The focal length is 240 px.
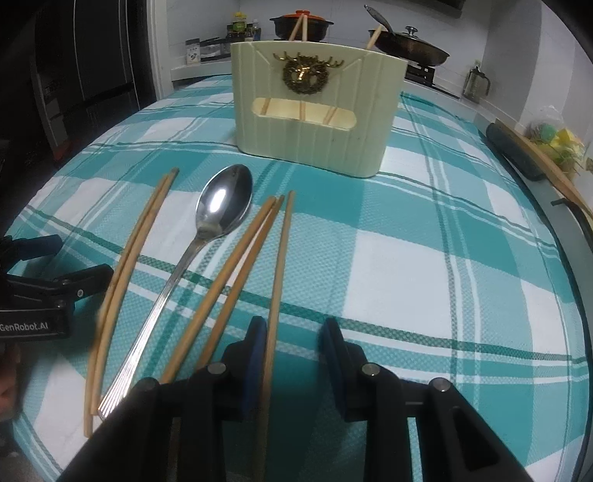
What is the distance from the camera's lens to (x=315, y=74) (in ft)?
0.51

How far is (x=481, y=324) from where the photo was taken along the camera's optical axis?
12.3 centimetres

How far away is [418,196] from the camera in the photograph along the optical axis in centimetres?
21.1

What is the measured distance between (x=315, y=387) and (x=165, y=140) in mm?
337

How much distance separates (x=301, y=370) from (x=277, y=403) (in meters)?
0.02

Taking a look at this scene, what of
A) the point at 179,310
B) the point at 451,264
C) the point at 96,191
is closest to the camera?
the point at 179,310

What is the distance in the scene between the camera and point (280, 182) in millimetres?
207

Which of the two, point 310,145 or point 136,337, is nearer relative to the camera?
point 136,337

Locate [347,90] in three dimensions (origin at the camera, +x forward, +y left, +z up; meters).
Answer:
(0.161, -0.041, 0.123)

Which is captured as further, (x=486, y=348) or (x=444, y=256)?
(x=444, y=256)

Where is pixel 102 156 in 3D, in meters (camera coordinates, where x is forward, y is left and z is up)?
(0.264, 0.304, 0.142)

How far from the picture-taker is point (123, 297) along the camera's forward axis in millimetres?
122

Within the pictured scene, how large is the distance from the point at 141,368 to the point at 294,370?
0.09 meters

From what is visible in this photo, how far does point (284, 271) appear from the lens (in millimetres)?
146

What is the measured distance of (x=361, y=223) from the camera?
0.18 meters

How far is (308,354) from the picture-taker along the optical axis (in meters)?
0.11

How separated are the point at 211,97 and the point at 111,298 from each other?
0.47 meters

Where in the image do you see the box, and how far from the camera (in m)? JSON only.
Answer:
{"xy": [318, 109], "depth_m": 0.182}
